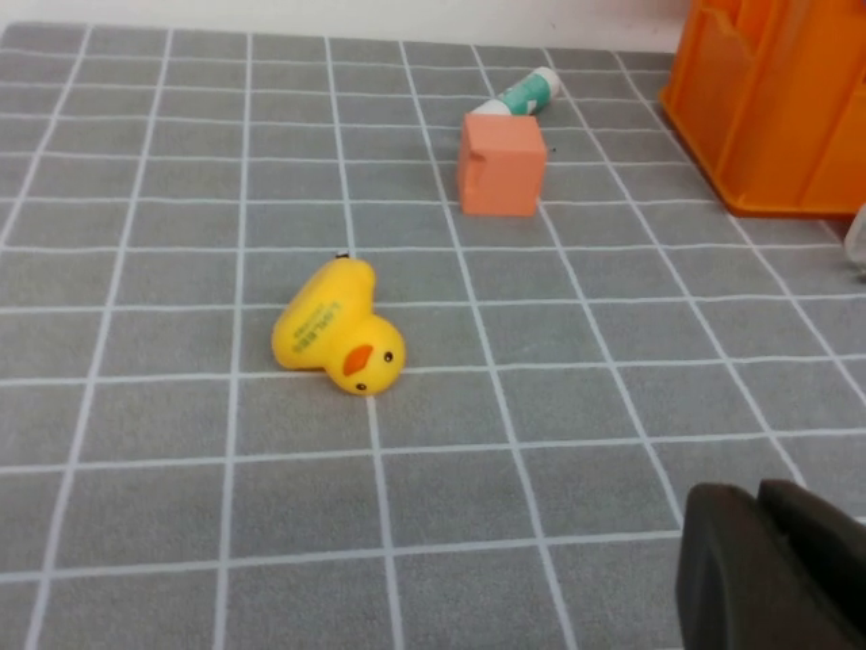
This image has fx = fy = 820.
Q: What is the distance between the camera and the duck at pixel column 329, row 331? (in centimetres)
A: About 29.1 cm from the camera.
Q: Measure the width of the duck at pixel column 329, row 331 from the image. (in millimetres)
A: Around 44 mm, I'd say.
